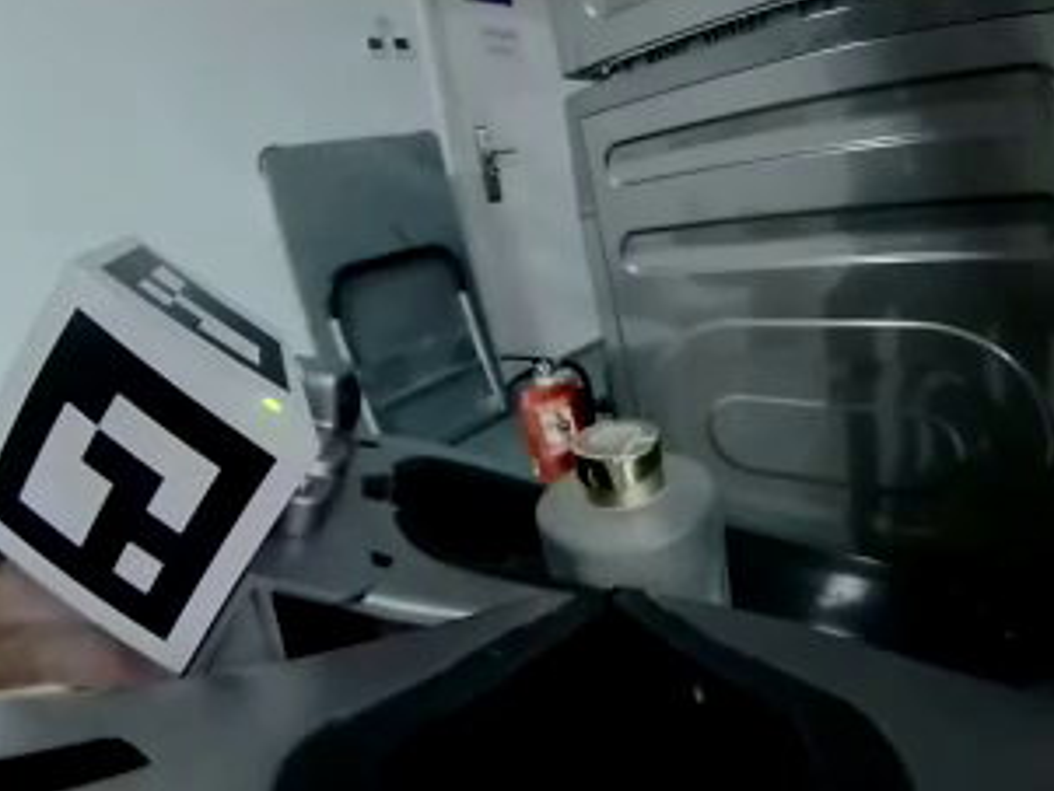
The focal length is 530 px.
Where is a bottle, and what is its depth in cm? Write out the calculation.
Location: (635, 512)
Opposite edges: (537, 511), (719, 511)
Apparent size = 719 - 537 = 182 px
True size: about 5.9 cm
Distance from the camera = focal length * true size / apparent size = 530 * 5.9 / 182 = 17.2 cm
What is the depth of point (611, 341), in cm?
61.6
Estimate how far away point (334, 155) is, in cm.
149.6
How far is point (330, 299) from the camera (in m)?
1.493
